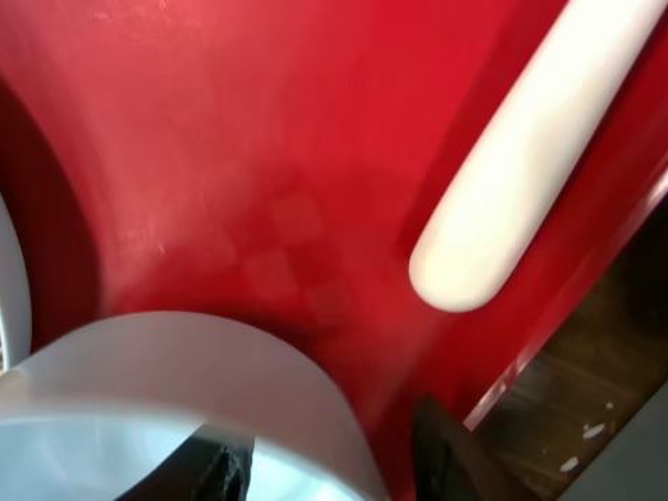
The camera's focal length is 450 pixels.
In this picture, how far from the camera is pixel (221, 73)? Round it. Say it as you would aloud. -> four inches
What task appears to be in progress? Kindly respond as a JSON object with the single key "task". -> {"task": "grasping or moving a pale round-rimmed container"}
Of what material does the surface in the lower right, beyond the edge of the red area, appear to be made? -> Dark brown wood
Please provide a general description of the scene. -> The photograph is a close view of a glossy red surface with a raised edge, resembling a tray, on which a smooth, off-white, rod-like object with a rounded end lies. A pale, round-rimmed container is at the lower left, with part of another pale object at the left edge. Dark gripper fingers are visible at the bottom, and a dark brown surface with small white specks appears at the lower right.
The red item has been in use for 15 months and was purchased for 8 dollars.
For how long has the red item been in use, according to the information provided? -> 15 months
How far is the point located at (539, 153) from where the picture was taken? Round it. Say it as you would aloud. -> four inches
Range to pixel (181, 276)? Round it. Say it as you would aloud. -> five inches
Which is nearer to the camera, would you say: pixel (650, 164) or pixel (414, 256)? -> pixel (650, 164)
